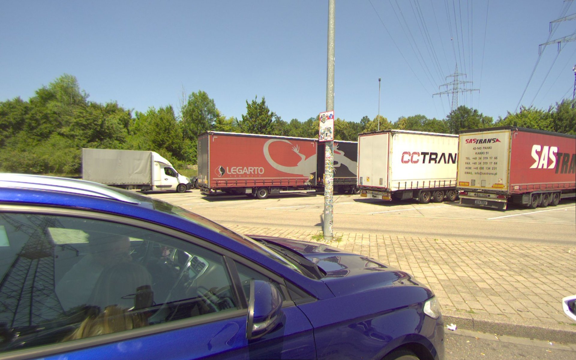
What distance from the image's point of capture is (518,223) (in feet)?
33.7

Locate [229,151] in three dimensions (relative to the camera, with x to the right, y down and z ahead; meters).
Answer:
(-3.70, -1.81, 17.86)

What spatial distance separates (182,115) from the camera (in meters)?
44.8

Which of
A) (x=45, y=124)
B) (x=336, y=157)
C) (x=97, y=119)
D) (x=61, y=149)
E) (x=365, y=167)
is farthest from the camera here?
(x=45, y=124)

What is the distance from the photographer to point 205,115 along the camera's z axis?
41.0m

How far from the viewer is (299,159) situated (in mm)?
20502

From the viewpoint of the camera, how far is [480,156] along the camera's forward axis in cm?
1524

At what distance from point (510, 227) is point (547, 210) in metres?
6.87

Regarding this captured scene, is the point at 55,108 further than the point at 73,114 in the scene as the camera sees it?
Yes

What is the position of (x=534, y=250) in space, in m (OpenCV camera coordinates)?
(4.80, 1.30, 5.82)

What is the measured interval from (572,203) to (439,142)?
8155mm

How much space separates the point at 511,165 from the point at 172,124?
124 ft

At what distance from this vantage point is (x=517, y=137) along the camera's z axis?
1463cm

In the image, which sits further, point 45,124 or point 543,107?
point 45,124

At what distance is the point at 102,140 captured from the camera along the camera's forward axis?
3622 cm

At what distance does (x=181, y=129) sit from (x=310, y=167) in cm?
3034

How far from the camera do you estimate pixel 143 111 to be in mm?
45188

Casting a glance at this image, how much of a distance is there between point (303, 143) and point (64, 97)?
38217 millimetres

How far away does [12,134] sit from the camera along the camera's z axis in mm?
37468

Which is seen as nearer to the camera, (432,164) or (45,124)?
(432,164)

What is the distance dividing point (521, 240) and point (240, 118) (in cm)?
4462

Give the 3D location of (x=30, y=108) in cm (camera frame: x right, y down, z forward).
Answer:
(-3533, -959, 4015)

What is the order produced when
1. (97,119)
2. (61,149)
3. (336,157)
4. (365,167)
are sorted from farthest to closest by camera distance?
(97,119) → (61,149) → (336,157) → (365,167)
